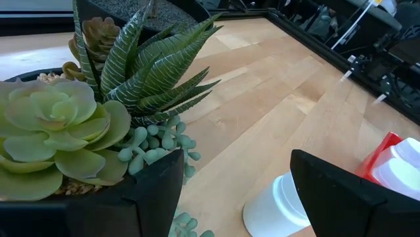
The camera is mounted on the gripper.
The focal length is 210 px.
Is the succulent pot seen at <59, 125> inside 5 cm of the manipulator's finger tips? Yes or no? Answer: No
